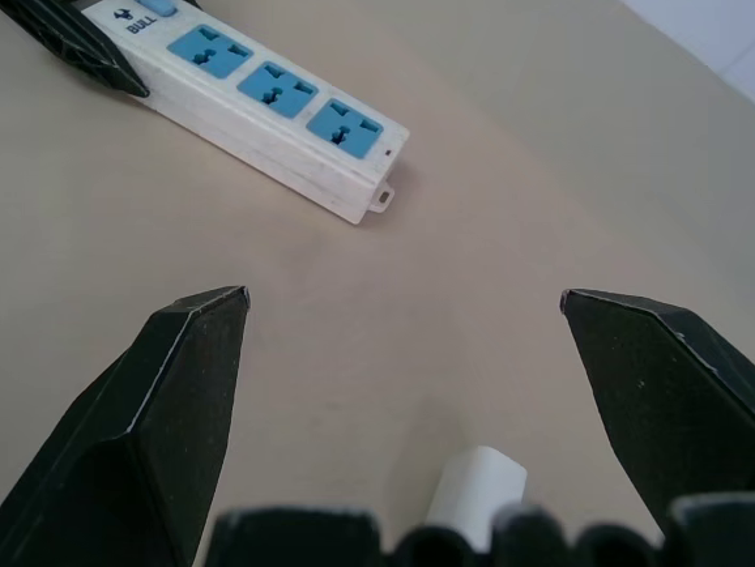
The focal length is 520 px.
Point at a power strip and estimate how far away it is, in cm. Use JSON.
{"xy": [214, 80], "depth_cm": 24.5}
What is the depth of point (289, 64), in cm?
26.9
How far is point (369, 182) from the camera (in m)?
0.247
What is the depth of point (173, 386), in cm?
6.6
